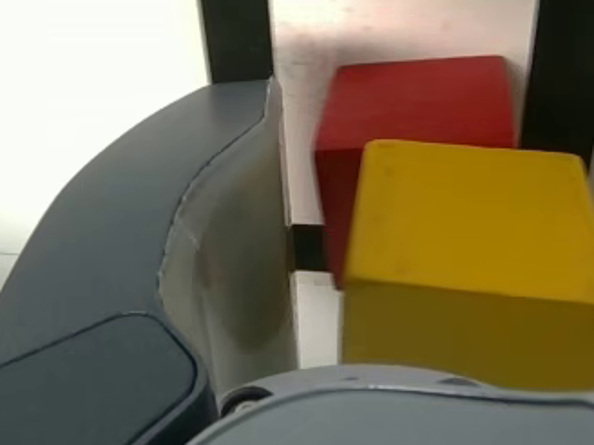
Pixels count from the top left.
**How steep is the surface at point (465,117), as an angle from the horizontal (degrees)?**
About 90°

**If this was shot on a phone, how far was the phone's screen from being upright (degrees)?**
About 50°

